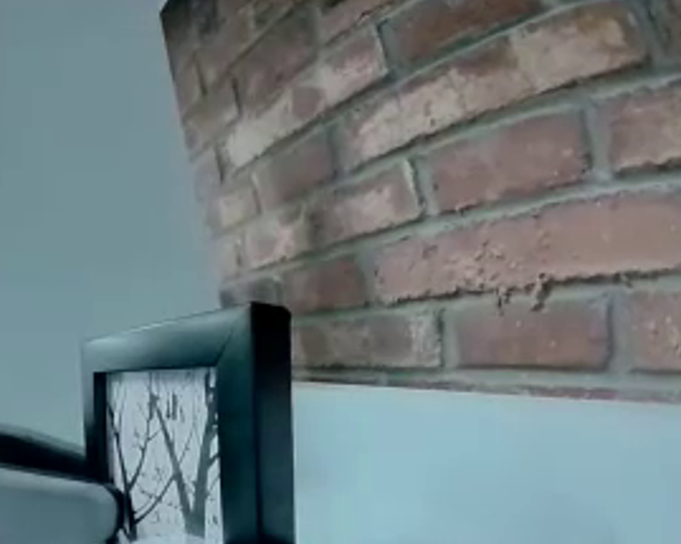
[INFO] estimated depth of the spot at (31, 289): 22.4 centimeters
[INFO] the spot at (178, 234) distance from lens: 32.8 centimeters
[INFO] the spot at (436, 469) depth (from camera): 21.8 centimeters
